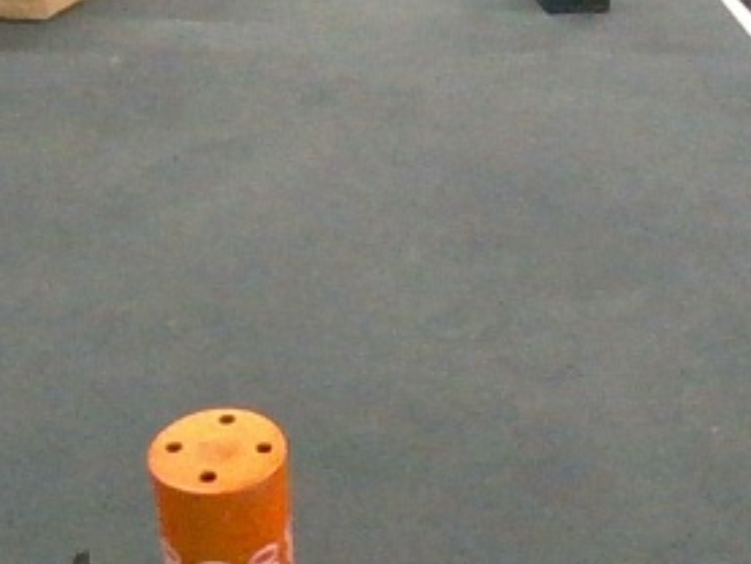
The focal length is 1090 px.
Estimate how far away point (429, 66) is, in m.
1.05
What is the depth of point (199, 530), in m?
0.35
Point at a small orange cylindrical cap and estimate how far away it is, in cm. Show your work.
Pixel: (229, 538)
Endpoints: (163, 548), (292, 526)
Span in pixels = √((292 − 163)² + (548 − 526)²) = 131 px
Actual span ≈ 4.3 cm
Depth = focal length × actual span / span in pixels = 1090 × 4.3 / 131 = 35.8 cm
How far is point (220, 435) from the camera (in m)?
0.37
